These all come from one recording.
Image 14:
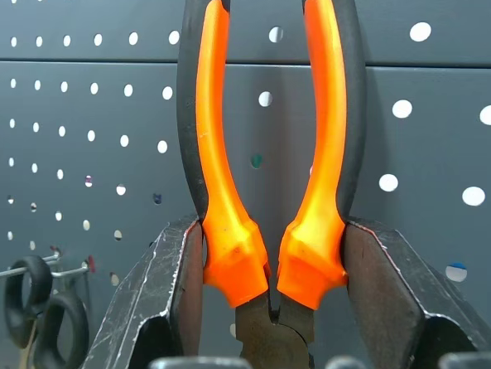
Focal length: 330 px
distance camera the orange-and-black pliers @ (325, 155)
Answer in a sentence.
It's 8.3cm away.

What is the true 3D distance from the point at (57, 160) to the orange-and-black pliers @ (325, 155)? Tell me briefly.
Approximately 16.6cm.

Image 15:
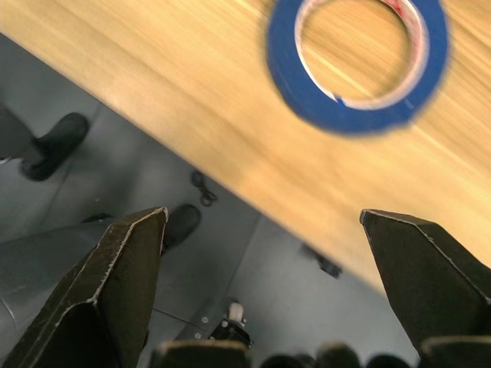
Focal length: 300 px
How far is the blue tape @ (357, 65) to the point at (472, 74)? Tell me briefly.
Just about 8.5cm.

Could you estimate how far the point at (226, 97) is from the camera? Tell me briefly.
Roughly 18.6cm from the viewpoint.

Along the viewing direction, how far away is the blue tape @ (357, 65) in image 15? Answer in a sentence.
It's about 19.8cm away.

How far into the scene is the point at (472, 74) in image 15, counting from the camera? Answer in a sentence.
It's about 20.9cm away.

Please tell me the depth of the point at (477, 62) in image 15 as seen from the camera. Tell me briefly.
Looks like 21.0cm.

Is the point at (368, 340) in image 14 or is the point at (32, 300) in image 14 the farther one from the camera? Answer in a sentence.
The point at (32, 300) in image 14 is deeper.

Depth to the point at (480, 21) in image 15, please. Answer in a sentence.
It's roughly 21.1cm from the lens.

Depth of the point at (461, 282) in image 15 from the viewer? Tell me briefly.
Roughly 6.1cm from the viewpoint.

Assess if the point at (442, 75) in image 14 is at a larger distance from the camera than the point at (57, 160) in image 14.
no

